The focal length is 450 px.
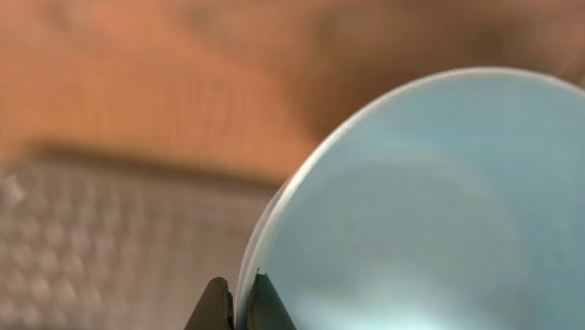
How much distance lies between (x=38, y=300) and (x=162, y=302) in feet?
0.268

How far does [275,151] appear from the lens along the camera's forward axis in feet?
0.970

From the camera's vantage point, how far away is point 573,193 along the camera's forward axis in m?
0.138

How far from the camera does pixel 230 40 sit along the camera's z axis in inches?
12.27

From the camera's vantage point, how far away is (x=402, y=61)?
31.0cm

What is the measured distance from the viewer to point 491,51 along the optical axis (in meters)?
0.312

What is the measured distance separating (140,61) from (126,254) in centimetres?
13.4

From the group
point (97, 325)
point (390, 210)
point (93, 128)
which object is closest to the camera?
point (390, 210)

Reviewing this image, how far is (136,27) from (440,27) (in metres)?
0.212

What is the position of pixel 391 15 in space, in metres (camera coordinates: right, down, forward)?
(0.067, -0.102, 0.317)

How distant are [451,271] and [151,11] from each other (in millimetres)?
271

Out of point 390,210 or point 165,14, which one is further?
point 165,14

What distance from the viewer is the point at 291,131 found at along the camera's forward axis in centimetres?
29.9

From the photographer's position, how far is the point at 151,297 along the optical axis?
0.272 meters

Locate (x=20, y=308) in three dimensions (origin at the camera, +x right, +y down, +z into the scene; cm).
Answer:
(-17.3, 9.2, 26.7)

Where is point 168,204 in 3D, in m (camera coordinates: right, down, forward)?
(-0.080, 0.026, 0.284)

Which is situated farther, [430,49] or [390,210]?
[430,49]

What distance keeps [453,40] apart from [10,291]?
1.098 ft

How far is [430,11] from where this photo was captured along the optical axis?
1.042ft

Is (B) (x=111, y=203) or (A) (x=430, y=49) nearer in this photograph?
(B) (x=111, y=203)

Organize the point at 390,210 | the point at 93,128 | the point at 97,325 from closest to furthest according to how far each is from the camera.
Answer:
the point at 390,210, the point at 97,325, the point at 93,128

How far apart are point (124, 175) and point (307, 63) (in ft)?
0.475

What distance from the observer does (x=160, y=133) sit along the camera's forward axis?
11.68 inches
